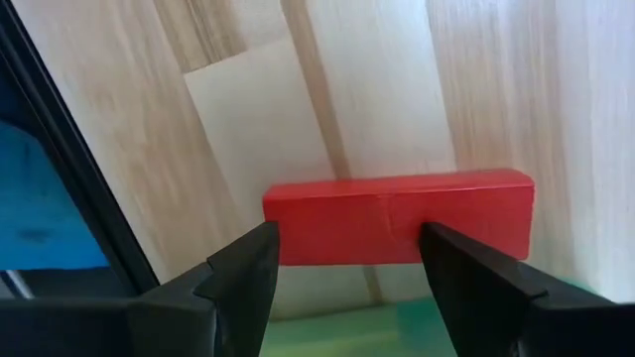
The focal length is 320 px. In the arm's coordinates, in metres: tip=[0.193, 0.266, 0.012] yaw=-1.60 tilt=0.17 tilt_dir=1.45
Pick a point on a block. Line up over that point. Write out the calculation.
Block: at (398, 218)
Where the gripper would land: (356, 233)
Offset right in the picture ≈ 0.014 m
Offset up in the picture ≈ 0.006 m
Picture right, in the arm's axes = (cos(yaw), sin(yaw)) = (cos(-1.60), sin(-1.60)) = (-0.029, -1.000)
Picture up, in the arm's axes = (-sin(yaw), cos(yaw)) = (1.000, -0.029)
Move = offset right × picture right + offset up × picture up = 0.014 × (-0.029, -1.000) + 0.006 × (1.000, -0.029) = (0.006, -0.014) m
New position = tip + move = (0.193, 0.266) + (0.006, -0.014) = (0.199, 0.252) m
Length of the move = √(0.006² + (-0.014)²) = 0.015 m
Lined up already (within 0.02 m)? 0.015 < 0.02, so yes
